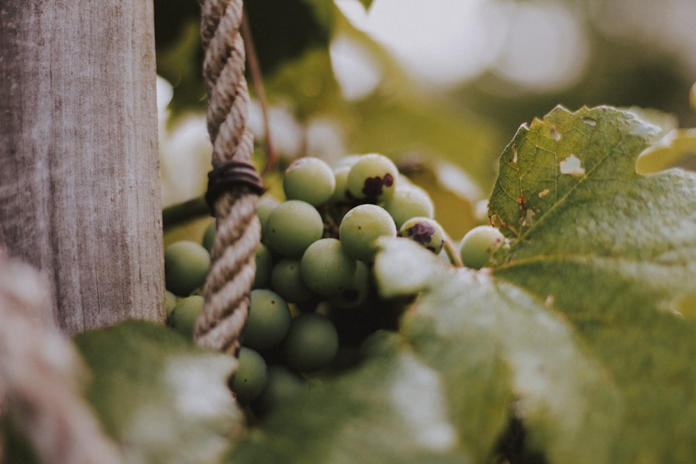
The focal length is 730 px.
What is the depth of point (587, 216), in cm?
16.9
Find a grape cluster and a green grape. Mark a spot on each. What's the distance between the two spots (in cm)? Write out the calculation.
Grape cluster: at (315, 270), depth ≈ 18.2 cm
Green grape: at (266, 320), depth ≈ 18.0 cm
Gap across the image ≈ 1.7 cm
Depth gap = 18.2 - 18.0 = 0.2 cm
Total distance = √(gap across the image² + depth gap²) = √(1.7² + 0.2²) = 1.7 cm
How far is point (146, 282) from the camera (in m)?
0.167
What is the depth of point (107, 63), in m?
0.165
